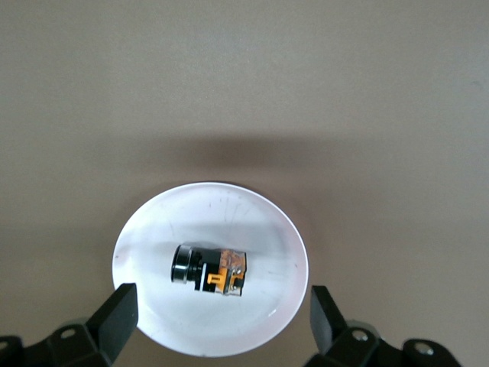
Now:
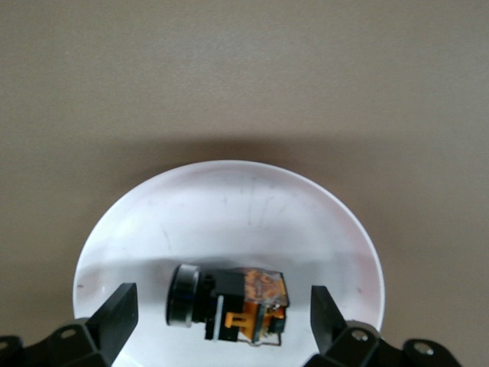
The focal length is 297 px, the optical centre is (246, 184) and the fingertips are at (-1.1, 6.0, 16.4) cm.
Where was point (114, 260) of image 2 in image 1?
[137, 241]
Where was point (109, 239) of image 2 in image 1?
[135, 228]
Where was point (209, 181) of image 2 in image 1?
[200, 193]
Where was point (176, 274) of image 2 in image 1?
[177, 251]
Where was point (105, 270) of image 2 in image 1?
[132, 247]
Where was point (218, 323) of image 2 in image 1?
[203, 280]
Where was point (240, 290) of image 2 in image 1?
[217, 261]
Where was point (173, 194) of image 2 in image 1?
[176, 201]
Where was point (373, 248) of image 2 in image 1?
[302, 243]
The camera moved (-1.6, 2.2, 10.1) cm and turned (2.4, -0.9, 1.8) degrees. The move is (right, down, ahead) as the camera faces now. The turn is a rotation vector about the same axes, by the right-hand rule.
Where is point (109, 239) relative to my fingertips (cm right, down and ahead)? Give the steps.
Same point in image 1: (135, 228)
Lens distortion: small
With the camera's turn undone = (135, 228) rotated by (-2.4, 0.9, -1.8) degrees = (141, 244)
Disparity in x = 141 − 109 = 32 px
Pixels from centre = 141 − 246 = -105 px
Depth = (focal length × move right − pixels from centre × move ahead) / disparity = (297 × (-1.6) − (-105) × 10.1) / 32 = (-475.2 − (-1060.5)) / 32 = 585.3 / 32 = 18.3 cm
Right of the camera = (x − centre x) × depth / focal length = (109 − 246) × 18.3 / 297 = -8.4 cm
Down from the camera = (y − centre y) × depth / focal length = (239 − 184) × 18.3 / 297 = 3.4 cm
From the fingertips = (right, down, depth) − fingertips = (-8.4, 3.4, 18.3) − (-1.1, 6.0, 16.4) = (-7.3, -2.6, 1.9) cm
If I closed now, would that point be between the fingertips? no
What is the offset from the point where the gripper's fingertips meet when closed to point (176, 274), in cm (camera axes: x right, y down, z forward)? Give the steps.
Same point in image 1: (177, 251)
Lens distortion: small
With the camera's turn undone = (177, 251) rotated by (-2.4, 0.9, -1.8) degrees = (184, 266)
Disparity in x = 184 − 176 = 8 px, too small to triangulate
Depth ≈ 17.2 cm
Right of the camera = (x − centre x) × depth / focal length = (176 − 246) × 17.2 / 297 = -4.1 cm
Down from the camera = (y − centre y) × depth / focal length = (274 − 184) × 17.2 / 297 = 5.2 cm
From the fingertips = (right, down, depth) − fingertips = (-4.1, 5.2, 17.2) − (-1.1, 6.0, 16.4) = (-3.0, -0.8, 0.8) cm
If I closed now, would that point be between the fingertips? maybe
